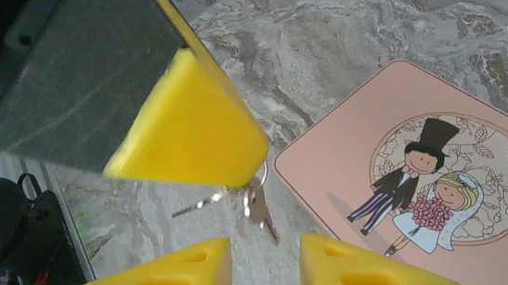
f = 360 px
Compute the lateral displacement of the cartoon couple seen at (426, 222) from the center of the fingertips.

12 centimeters right to line up with the cartoon couple seen at (426, 222).

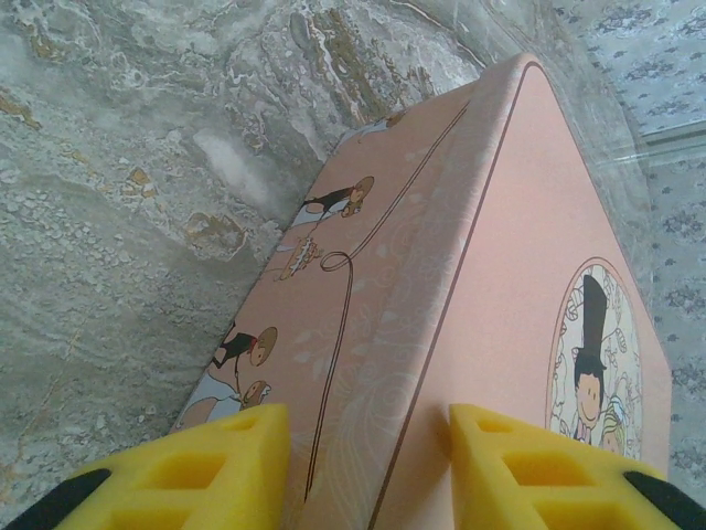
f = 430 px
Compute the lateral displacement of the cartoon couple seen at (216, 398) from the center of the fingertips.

4 centimeters left to line up with the cartoon couple seen at (216, 398).

